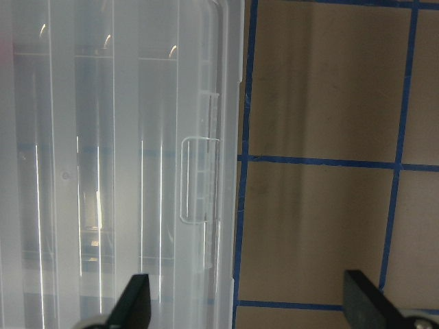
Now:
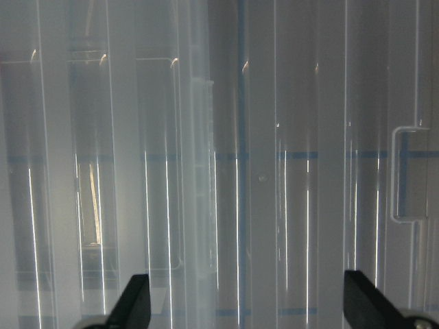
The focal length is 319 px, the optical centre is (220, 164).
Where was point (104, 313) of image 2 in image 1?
[100, 294]
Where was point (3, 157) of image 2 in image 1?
[13, 145]
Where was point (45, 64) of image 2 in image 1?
[54, 59]
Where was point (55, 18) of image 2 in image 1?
[65, 16]
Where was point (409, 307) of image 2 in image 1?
hidden
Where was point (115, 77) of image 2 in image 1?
[119, 75]
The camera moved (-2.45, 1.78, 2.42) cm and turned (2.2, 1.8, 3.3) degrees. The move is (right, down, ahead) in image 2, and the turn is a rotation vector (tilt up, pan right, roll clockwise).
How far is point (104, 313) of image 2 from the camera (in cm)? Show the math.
Match in image 1: (100, 294)
Lens distortion: small
Corrected for the turn = (100, 294) rotated by (-2.2, -1.8, -3.3) degrees = (95, 317)
Disparity in x = 95 - 104 = -9 px, too small to triangulate
Estimated depth ≈ 48.4 cm
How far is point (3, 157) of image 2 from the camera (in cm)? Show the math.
Match in image 1: (13, 145)
Lens distortion: small
Corrected for the turn = (13, 145) rotated by (-2.2, -1.8, -3.3) degrees = (-2, 169)
Disparity in y = 169 - 157 = 12 px
Pixels from centre = 169 - 164 = 5 px
Depth = (focal length * move down - pixels from centre * move ahead) / disparity = (319 * 1.78 - 5 * 2.42) / 12 = (567.82 - 12.1) / 12 = 555.72 / 12 = 46.3 cm
